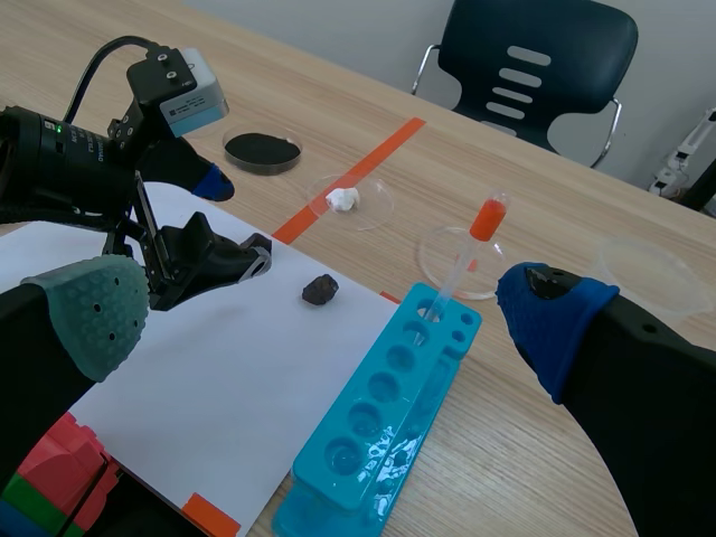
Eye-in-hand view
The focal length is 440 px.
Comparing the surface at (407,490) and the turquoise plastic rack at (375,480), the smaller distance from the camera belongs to the turquoise plastic rack at (375,480).
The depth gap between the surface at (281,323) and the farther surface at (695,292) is 11.7 centimeters.
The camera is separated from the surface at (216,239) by 26.1 centimeters.
